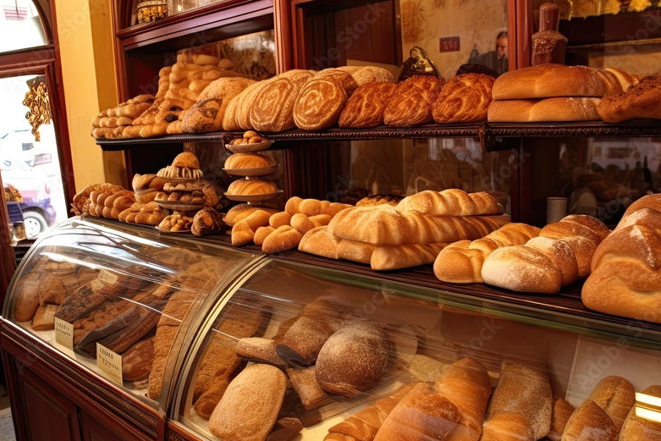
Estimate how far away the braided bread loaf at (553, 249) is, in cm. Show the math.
Edges: (485, 283), (606, 226)
Physical size ≈ 33.6 cm
Size in pixels = √((606 − 485)² + (283 − 226)²) = 134 px
Focal length ≈ 540 px
Distance = focal length × physical size ÷ size in pixels = 540 × 33.6 ÷ 134 = 135.4 cm
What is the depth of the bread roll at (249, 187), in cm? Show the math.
Edges: (227, 188), (277, 188)
Physical size ≈ 20.4 cm
Size in pixels = 277 − 227 = 50 px
Distance = focal length × physical size ÷ size in pixels = 540 × 20.4 ÷ 50 = 220.3 cm
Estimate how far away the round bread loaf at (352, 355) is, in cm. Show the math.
Edges: (316, 359), (391, 359)
Physical size ≈ 23.3 cm
Size in pixels = 391 − 316 = 75 px
Distance = focal length × physical size ÷ size in pixels = 540 × 23.3 ÷ 75 = 167.8 cm
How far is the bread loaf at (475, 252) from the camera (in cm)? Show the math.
Edges: (433, 270), (540, 232)
Physical size ≈ 31.1 cm
Size in pixels = √((540 − 433)² + (270 − 232)²) = 114 px
Distance = focal length × physical size ÷ size in pixels = 540 × 31.1 ÷ 114 = 147.3 cm
